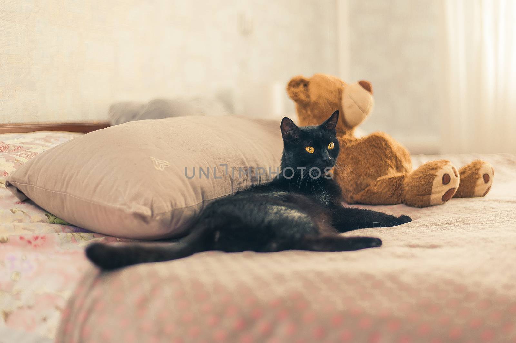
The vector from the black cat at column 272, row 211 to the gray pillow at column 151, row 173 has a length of 8.5 inches.
